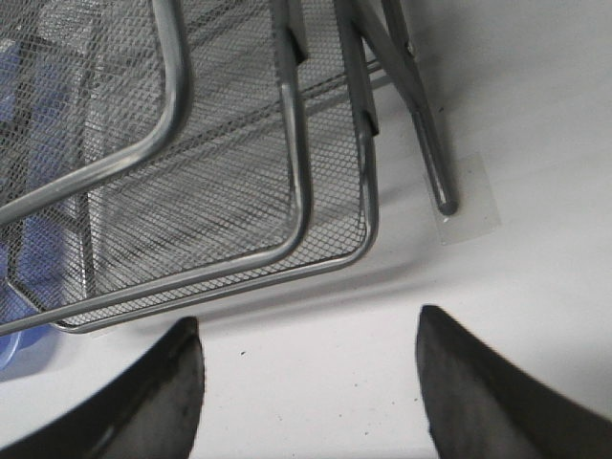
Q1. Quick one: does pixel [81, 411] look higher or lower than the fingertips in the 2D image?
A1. lower

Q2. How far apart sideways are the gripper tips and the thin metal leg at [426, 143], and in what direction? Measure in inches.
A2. right 2.4 inches

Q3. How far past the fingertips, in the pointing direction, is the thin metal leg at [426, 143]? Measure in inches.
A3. 5.9 inches

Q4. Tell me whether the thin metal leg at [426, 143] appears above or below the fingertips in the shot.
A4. above

